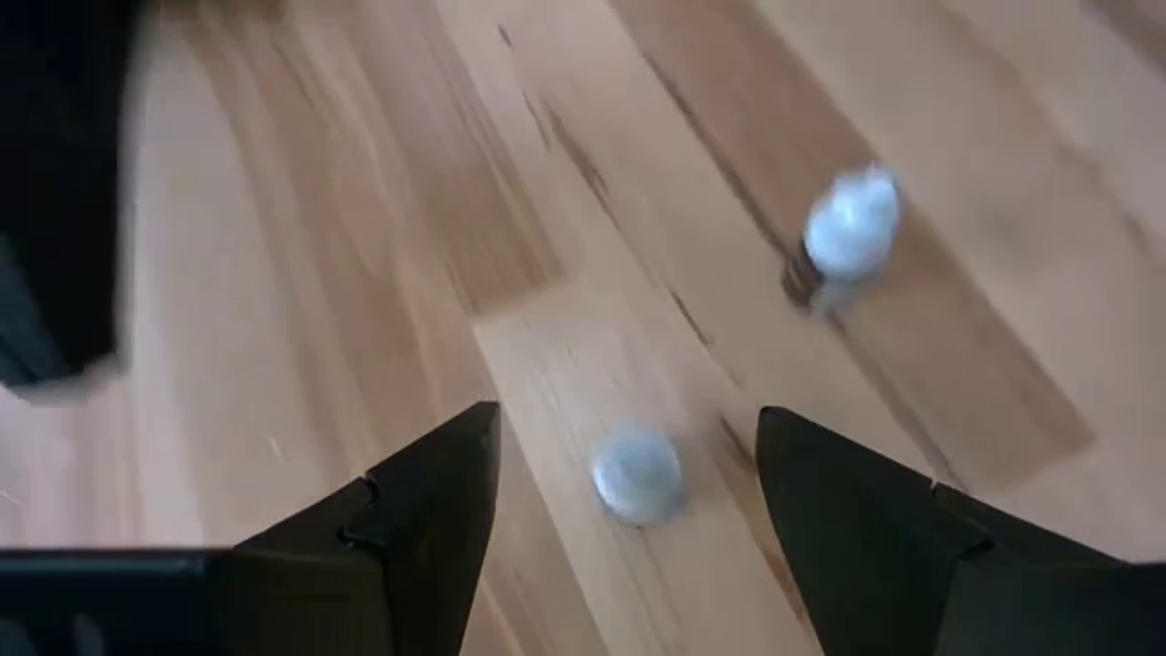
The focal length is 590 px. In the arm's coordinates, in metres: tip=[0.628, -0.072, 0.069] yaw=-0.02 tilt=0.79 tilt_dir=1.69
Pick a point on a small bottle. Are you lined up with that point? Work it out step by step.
Small bottle: at (844, 248)
Where the gripper would land if lowered straight down: (650, 471)
Error right in the picture ≈ 0.047 m
Error up in the picture ≈ 0.044 m
Picture right, in the arm's axes = (cos(yaw), sin(yaw)) = (cos(-0.02), sin(-0.02)) = (1.000, -0.020)
Picture up, in the arm's axes = (-sin(yaw), cos(yaw)) = (0.020, 1.000)
Move = error right × picture right + error up × picture up = 0.047 × (1.000, -0.020) + 0.044 × (0.020, 1.000) = (0.048, 0.043) m
Target = tip + move = (0.628, -0.072) + (0.048, 0.043) = (0.676, -0.029) m
Length of the move = √(0.048² + 0.043²) = 0.064 m
Lined up (within 0.02 m)? 0.064 ≥ 0.02, so no
